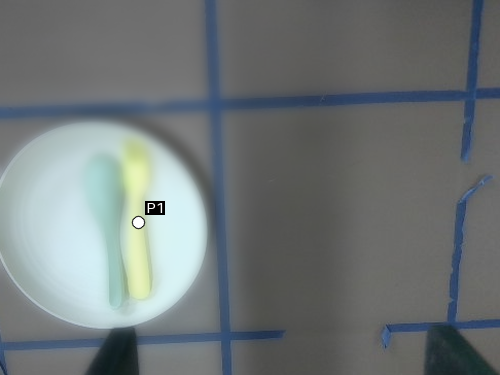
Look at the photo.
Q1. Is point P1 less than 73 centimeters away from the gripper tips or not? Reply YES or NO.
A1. YES

